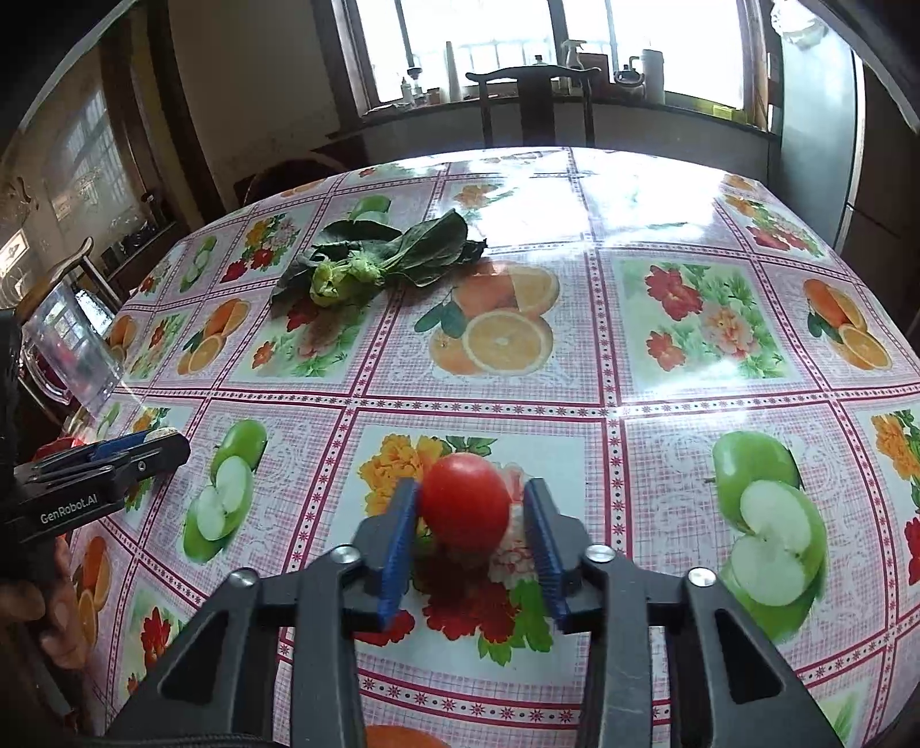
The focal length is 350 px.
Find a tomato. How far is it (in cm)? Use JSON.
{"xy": [466, 507], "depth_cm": 10.5}
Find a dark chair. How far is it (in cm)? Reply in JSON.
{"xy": [535, 104], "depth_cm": 89.5}
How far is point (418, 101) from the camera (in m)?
1.07
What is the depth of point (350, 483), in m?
0.14
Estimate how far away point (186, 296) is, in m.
0.30
